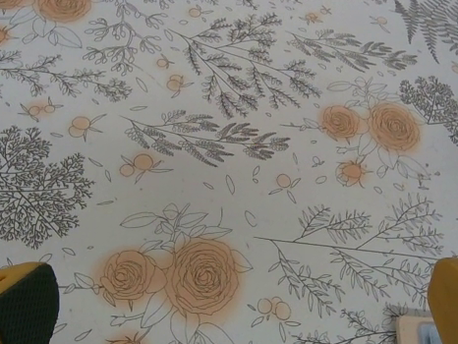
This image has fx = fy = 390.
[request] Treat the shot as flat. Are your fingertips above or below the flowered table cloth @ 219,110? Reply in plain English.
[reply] The fingertips appear below the flowered table cloth @ 219,110 in the shot.
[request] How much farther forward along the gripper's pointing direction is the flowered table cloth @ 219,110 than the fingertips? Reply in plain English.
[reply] Along where the gripper points, the separation between its tips and the flowered table cloth @ 219,110 is 17.9 cm.
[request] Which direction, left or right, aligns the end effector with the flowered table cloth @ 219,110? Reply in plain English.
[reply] The flowered table cloth @ 219,110 is positioned to the gripper's left.
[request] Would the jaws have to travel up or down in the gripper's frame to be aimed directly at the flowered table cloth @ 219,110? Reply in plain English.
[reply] For pointing at the flowered table cloth @ 219,110, the required vertical shift in the gripper frame is down.
